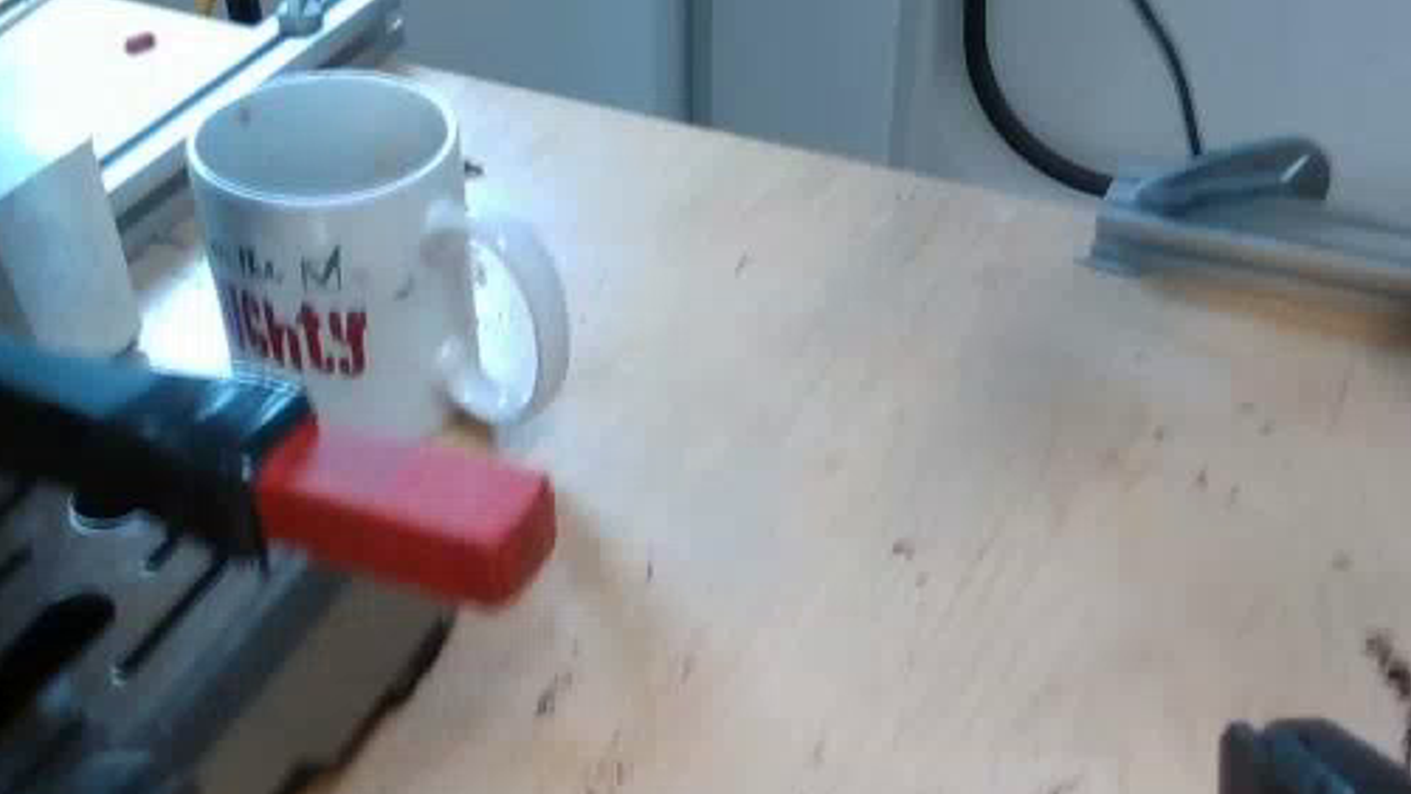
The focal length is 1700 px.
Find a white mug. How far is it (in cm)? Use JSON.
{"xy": [328, 173], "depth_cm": 56.4}
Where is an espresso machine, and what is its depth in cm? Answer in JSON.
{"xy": [40, 679], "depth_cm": 40.4}
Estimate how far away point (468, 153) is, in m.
0.70
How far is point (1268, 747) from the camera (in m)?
0.11
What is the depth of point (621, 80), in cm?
144.2
